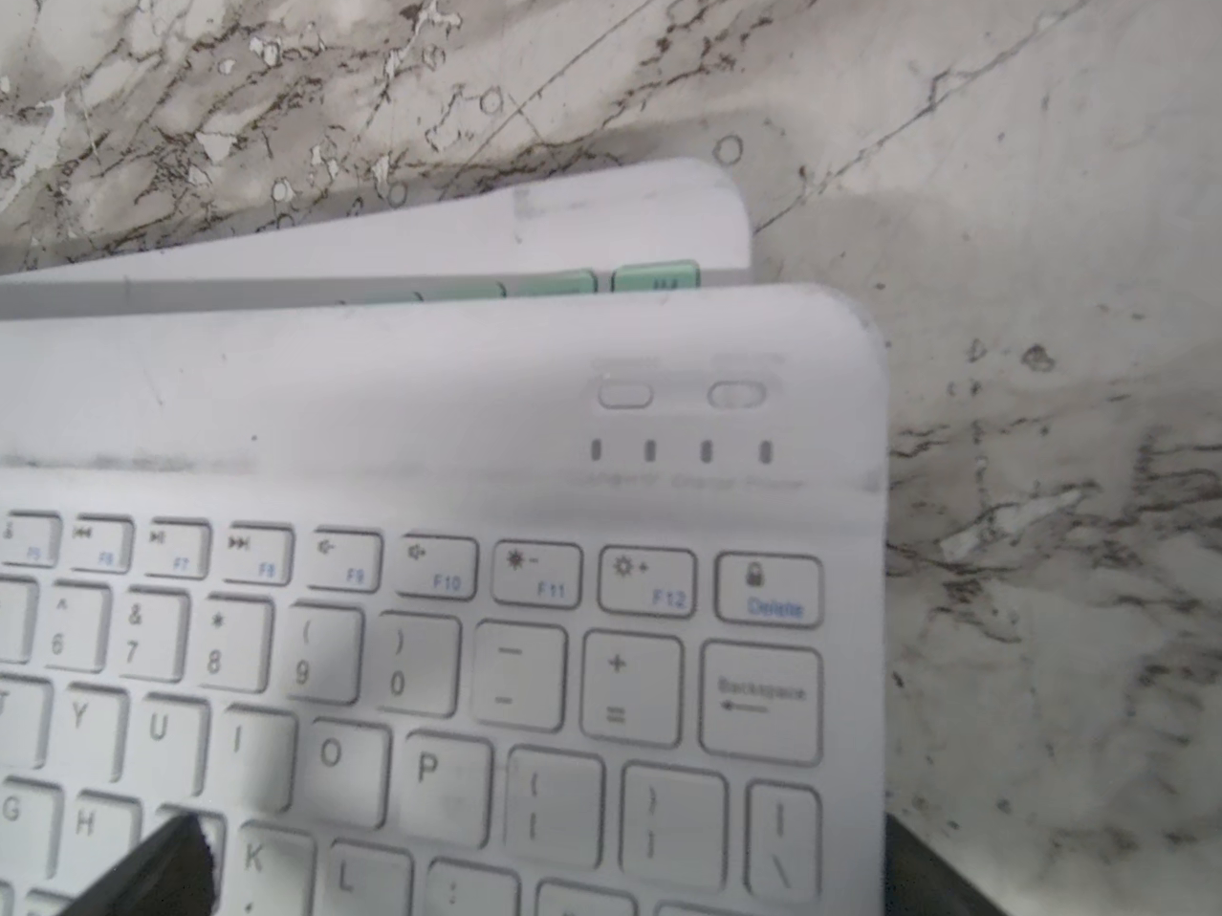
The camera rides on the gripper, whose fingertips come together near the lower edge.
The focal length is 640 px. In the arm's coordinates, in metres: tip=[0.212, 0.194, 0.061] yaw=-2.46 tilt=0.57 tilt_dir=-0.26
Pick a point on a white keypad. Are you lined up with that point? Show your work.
White keypad: at (330, 575)
Going straight down, the gripper lands at: (531, 864)
Gap right in the image ≈ -0.038 m
Gap up in the image ≈ 0.037 m
Image right, in the arm's axes = (cos(yaw), sin(yaw)) = (cos(-2.46), sin(-2.46)) = (-0.777, -0.630)
Image up, in the arm's axes = (-sin(yaw), cos(yaw)) = (0.630, -0.777)
Move = gap right × image right + gap up × image up = -0.038 × (-0.777, -0.630) + 0.037 × (0.630, -0.777) = (0.053, -0.005) m
Goal = tip + move = (0.212, 0.194) + (0.053, -0.005) = (0.265, 0.189) m
Distance to move = √(0.053² + (-0.005)²) = 0.053 m
Lined up (within 0.02 m)? 0.053 ≥ 0.02, so no
